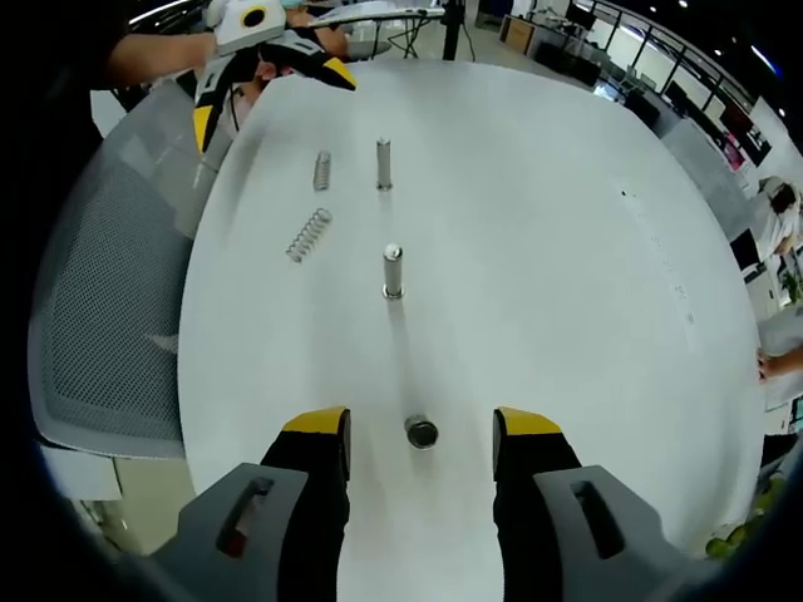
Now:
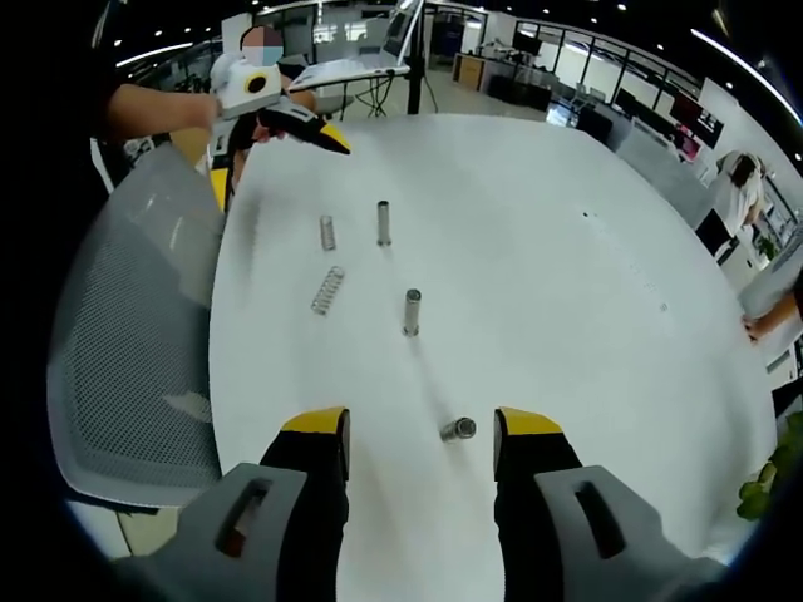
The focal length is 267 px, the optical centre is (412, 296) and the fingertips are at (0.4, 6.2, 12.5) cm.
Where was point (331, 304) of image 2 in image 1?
[309, 250]
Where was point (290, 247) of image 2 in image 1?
[281, 184]
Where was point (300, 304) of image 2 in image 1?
[276, 248]
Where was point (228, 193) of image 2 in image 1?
[217, 130]
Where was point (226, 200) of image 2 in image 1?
[206, 137]
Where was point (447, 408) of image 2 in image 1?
[426, 386]
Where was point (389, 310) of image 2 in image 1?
[374, 265]
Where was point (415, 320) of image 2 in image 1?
[398, 281]
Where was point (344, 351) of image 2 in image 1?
[314, 307]
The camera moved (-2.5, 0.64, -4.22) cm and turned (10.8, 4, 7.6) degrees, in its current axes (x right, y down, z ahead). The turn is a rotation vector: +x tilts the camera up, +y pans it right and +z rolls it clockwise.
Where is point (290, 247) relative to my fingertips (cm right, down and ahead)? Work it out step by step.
Same point in image 1: (281, 184)
Lens distortion: too large to triangulate
Depth by eye ≈ 29.7 cm
Right of the camera ≈ -14.9 cm
Down from the camera ≈ -5.9 cm
From the fingertips = (right, down, depth) − fingertips = (-14.9, -5.9, 29.7) − (0.4, 6.2, 12.5) = (-15.3, -12.1, 17.2) cm
Between the fingers? no
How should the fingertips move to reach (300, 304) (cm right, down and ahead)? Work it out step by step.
Same point in image 1: (276, 248)
Lens distortion: too large to triangulate
Depth by eye ≈ 25.3 cm
Right of the camera ≈ -11.4 cm
Down from the camera ≈ 0.8 cm
From the fingertips = (right, down, depth) − fingertips = (-11.4, 0.8, 25.3) − (0.4, 6.2, 12.5) = (-11.8, -5.4, 12.8) cm
Between the fingers? no
